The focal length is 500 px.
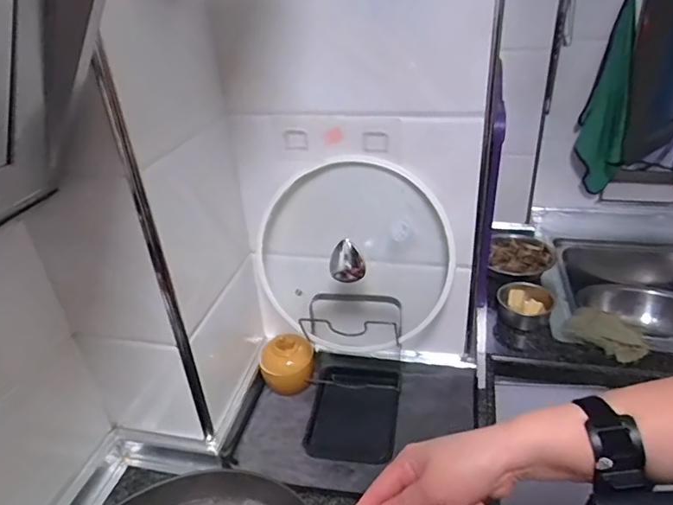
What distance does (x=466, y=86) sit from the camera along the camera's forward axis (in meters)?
0.650

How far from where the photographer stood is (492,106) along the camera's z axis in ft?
2.200

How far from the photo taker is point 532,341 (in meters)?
1.002

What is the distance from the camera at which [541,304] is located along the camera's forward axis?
3.427 feet

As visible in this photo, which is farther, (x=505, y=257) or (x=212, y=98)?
(x=505, y=257)

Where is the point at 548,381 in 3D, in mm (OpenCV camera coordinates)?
(416, 253, 956)

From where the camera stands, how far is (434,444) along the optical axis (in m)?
0.410

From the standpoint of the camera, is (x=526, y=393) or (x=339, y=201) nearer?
(x=339, y=201)

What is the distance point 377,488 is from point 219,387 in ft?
1.889

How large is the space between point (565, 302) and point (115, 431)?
91.5 centimetres

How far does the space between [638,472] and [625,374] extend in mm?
626

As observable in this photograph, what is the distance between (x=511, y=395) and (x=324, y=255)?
1.655 feet

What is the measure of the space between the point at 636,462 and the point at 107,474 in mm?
745

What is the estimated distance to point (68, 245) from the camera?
0.628 m

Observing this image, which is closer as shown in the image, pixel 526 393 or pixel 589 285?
pixel 526 393

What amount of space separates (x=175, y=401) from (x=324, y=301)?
0.281 meters

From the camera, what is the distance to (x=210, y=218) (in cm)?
85.0

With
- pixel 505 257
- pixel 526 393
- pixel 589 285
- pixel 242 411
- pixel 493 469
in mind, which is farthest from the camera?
pixel 589 285

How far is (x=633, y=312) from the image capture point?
128.2 centimetres

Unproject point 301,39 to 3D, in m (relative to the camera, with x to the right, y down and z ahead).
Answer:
(-0.055, -0.340, 0.795)

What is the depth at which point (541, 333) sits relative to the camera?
1.013m

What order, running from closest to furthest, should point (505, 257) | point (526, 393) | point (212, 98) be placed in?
point (212, 98)
point (526, 393)
point (505, 257)

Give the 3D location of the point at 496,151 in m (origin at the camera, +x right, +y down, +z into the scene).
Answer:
(0.238, -0.150, 0.728)
